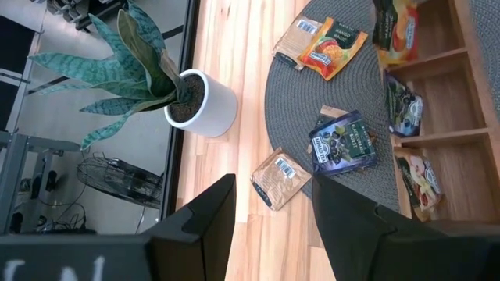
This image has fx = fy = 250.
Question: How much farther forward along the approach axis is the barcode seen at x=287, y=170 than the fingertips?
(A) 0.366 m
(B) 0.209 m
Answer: B

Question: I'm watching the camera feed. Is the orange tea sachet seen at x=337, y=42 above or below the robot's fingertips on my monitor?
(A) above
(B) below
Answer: A

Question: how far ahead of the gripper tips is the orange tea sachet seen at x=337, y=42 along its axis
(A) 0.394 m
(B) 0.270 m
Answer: B

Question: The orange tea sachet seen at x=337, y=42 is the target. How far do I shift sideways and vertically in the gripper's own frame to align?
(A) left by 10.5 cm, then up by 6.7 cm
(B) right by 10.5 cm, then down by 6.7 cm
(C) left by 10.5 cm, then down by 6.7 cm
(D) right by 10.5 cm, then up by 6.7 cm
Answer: D

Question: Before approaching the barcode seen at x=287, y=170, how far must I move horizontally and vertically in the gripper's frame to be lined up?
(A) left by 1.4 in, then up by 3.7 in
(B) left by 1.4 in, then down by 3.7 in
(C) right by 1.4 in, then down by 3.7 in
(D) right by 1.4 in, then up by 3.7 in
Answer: C

